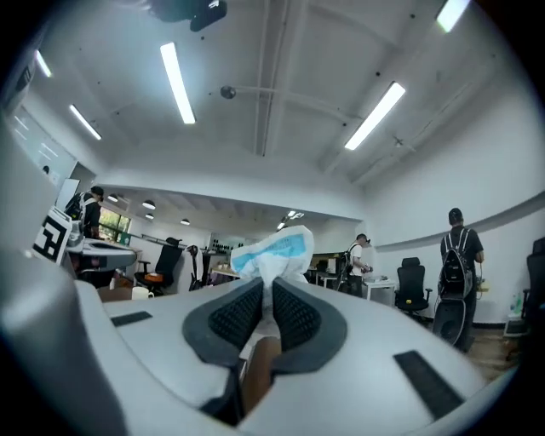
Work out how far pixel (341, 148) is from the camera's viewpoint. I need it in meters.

2.29 m, roughly.

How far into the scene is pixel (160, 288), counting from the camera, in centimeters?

Roughly 159 cm from the viewpoint.

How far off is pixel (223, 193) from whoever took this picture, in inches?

The depth is 100 in.

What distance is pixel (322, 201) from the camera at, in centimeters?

Approximately 279 cm.

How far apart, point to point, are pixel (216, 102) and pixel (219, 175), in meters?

Looks like 1.48 m.

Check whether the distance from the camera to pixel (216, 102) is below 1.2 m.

no

